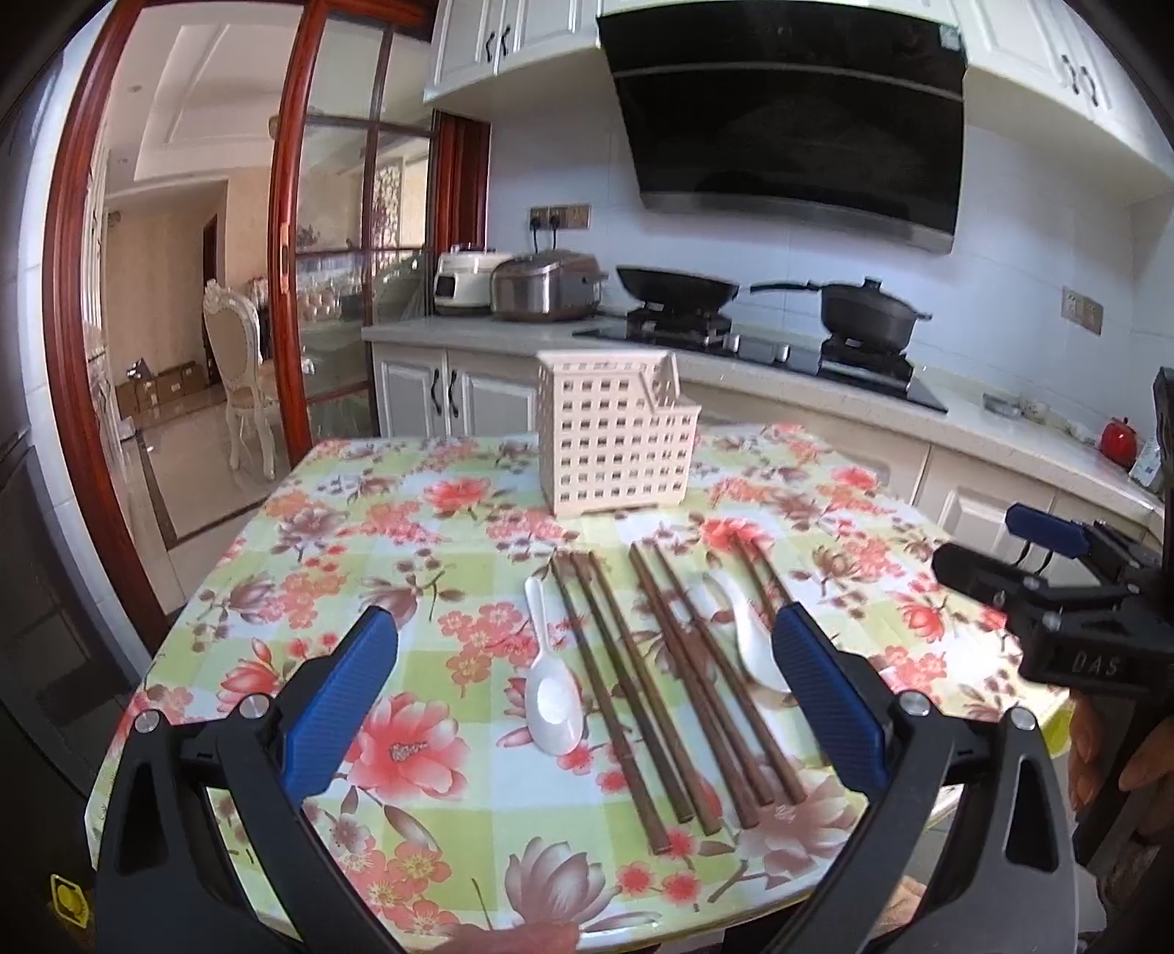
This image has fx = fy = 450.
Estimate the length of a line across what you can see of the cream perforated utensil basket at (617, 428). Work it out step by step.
Physical span ≈ 16.6 cm
Edge pixels: (616, 351), (622, 508)
Span in pixels = √((622 - 616)² + (508 - 351)²) = 157 px
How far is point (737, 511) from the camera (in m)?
0.47
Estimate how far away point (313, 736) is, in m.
0.07
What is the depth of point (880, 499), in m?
0.51
